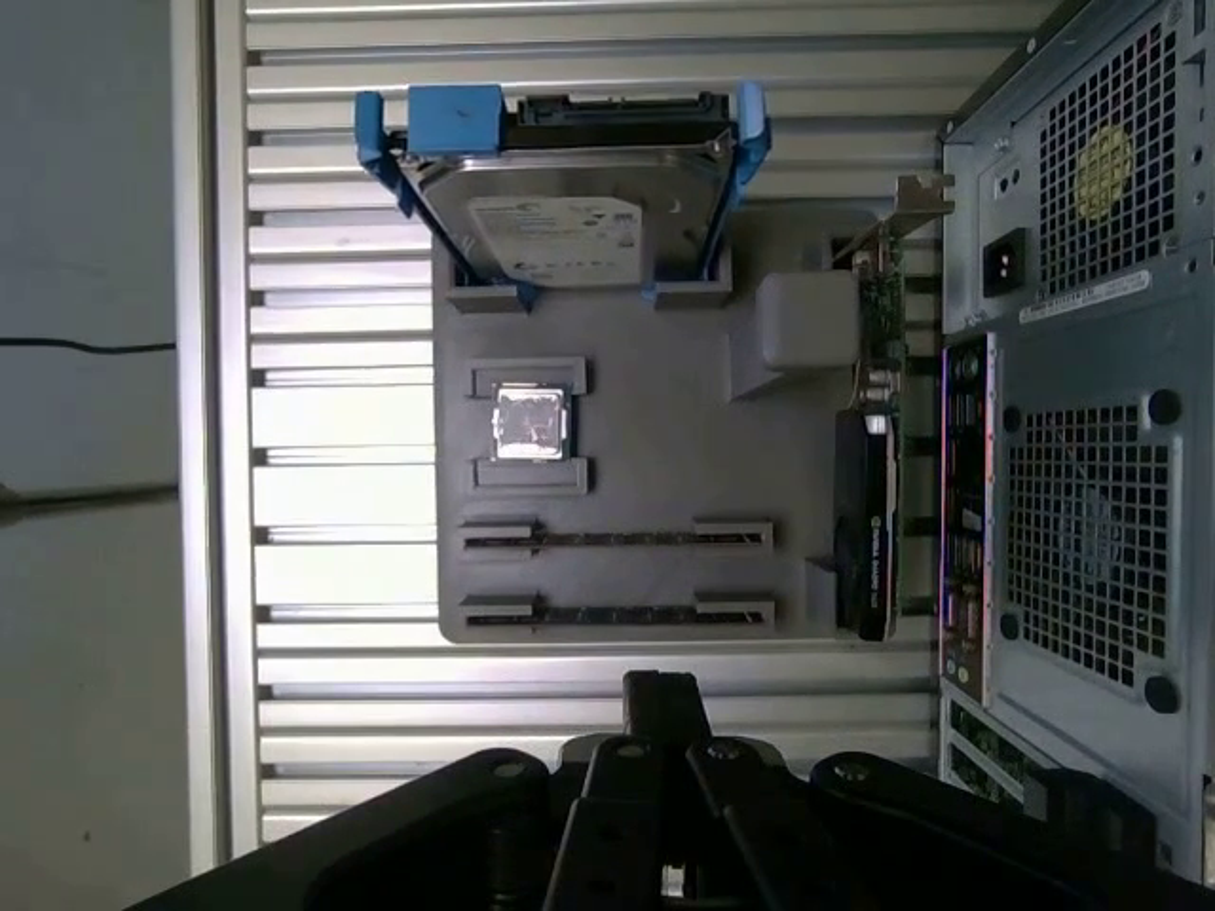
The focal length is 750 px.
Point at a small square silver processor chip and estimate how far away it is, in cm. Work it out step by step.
Pixel: (528, 412)
Opposite edges: (492, 422), (568, 422)
Size in the image = 568 - 492 = 76 px
Real size ≈ 3.5 cm
Depth = focal length · real size / size in the image = 750 · 3.5 / 76 = 34.5 cm
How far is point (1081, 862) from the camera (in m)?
0.084
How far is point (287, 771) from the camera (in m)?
0.376
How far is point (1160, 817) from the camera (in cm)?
21.0
